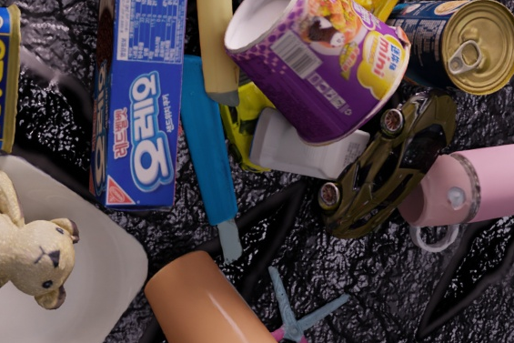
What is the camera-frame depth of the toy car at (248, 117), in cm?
68.0
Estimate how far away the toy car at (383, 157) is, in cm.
69.4
